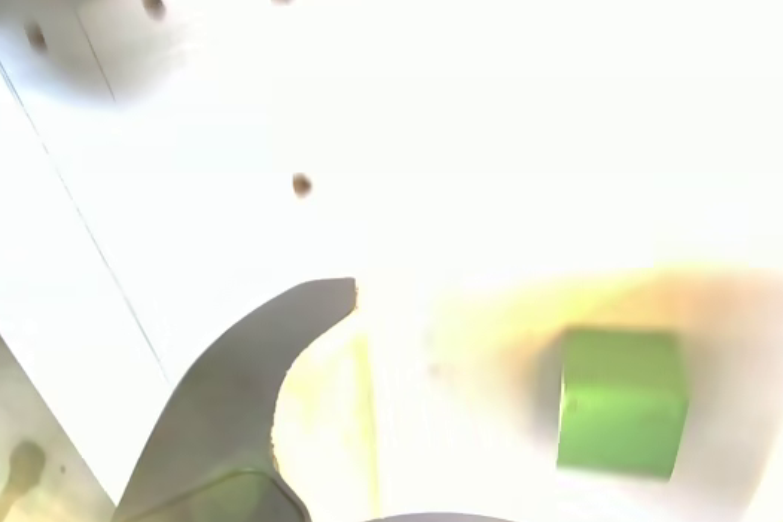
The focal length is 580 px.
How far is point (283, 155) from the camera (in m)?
0.227
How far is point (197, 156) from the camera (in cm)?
23.9
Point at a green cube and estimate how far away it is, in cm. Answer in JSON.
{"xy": [624, 402], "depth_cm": 19.6}
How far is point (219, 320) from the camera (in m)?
0.288
